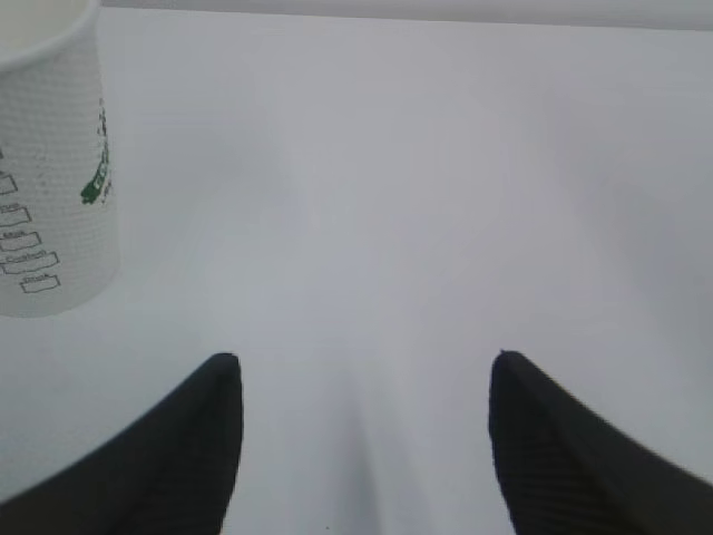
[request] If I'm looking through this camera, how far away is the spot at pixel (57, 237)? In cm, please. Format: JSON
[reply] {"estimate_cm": 19.2}
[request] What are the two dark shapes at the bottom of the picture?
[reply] They look like the two black fingers of the gripper.
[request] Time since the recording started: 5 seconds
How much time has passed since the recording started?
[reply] 5 seconds have passed since the recording started.
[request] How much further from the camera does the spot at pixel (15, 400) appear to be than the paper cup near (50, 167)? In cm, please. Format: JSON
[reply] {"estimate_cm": 2.6}
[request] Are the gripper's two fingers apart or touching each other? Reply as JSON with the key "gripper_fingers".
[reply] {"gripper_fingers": "apart"}
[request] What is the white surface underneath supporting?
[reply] A cup is standing on the white surface.
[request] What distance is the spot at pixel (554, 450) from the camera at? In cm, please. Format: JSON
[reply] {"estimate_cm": 8.6}
